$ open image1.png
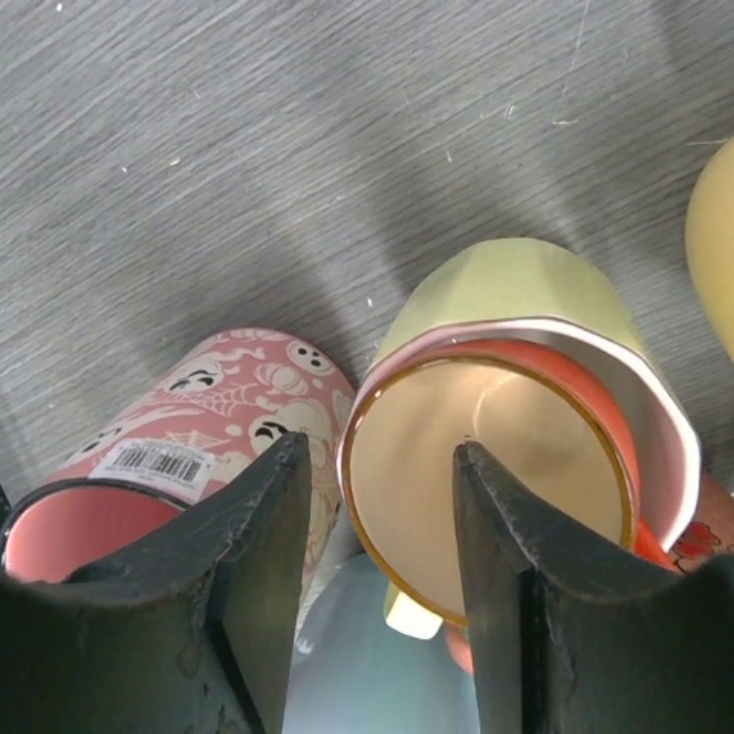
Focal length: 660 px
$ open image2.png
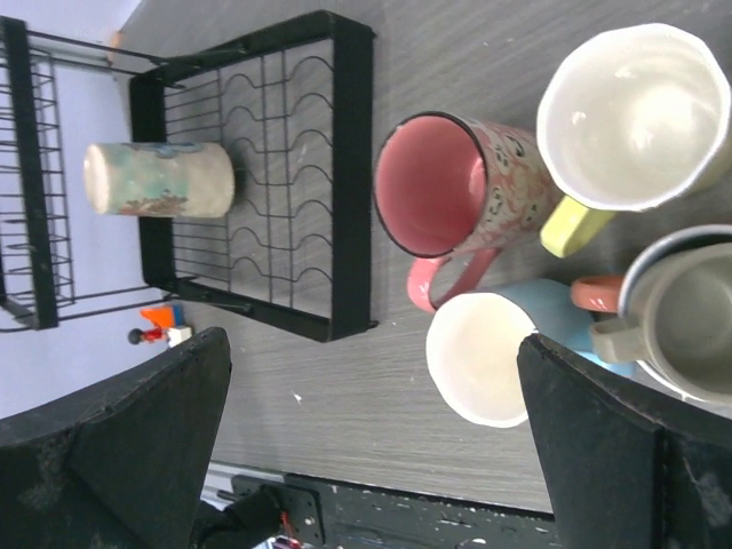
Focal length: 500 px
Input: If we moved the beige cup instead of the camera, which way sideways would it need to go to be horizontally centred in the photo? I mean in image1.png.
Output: left
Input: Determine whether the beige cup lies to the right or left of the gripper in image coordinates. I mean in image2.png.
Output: right
